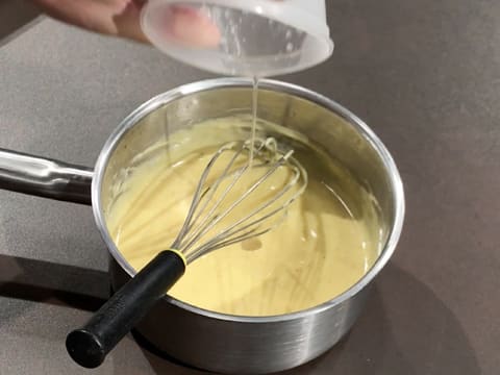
1. How wide must the gripper open to fit around the saucepan rim at (273, 86)?
19.6 centimetres
2. depth of the saucepan rim at (273, 86)
68.7 centimetres
3. Which lies at a shorter distance from the camera: the whisk handle at (124, 309) or the whisk at (199, 238)?
The whisk handle
